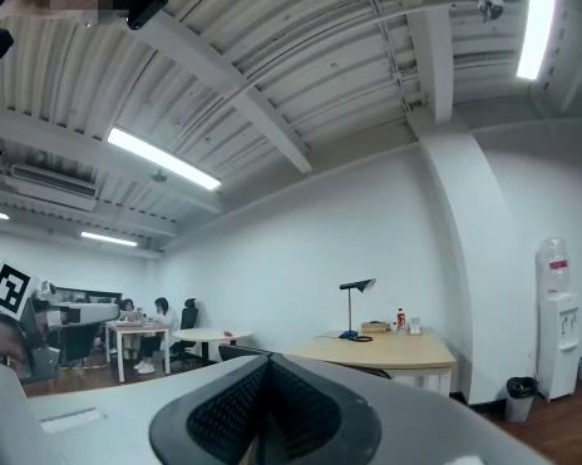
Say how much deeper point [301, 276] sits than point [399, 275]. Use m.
Approx. 0.6 m
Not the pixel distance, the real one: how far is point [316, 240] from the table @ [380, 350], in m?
Approx. 1.5 m
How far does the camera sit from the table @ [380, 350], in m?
Approx. 1.0 m
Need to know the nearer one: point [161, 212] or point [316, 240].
Point [316, 240]
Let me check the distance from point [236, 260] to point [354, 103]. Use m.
Approx. 2.7 m
